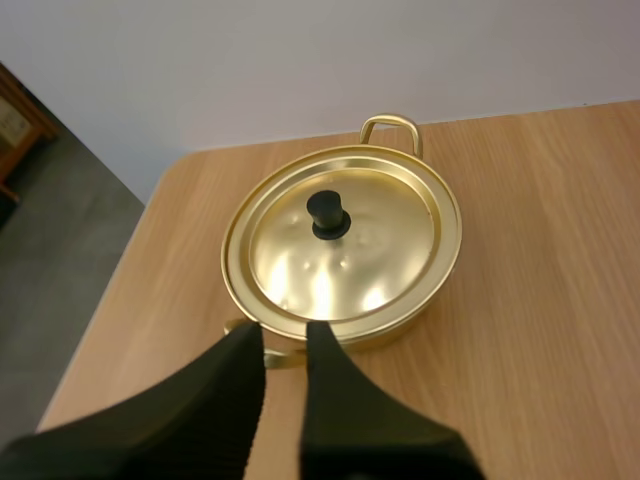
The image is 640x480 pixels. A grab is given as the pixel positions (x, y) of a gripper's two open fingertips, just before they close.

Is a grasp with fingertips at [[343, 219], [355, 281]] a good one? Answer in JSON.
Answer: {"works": false, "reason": "finger_hits_object"}

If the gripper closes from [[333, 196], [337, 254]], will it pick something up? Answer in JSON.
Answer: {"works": true}

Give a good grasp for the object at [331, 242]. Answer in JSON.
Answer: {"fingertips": [[281, 236], [381, 206]]}

